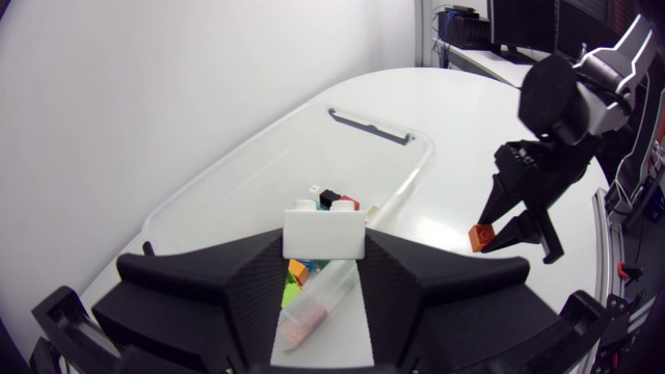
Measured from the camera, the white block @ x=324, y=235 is 4 in away.
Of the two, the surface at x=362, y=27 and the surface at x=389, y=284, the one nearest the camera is the surface at x=389, y=284.
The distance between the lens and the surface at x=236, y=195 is 11 in.
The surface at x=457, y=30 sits 39 in from the camera.
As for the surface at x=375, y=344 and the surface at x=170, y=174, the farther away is the surface at x=170, y=174.
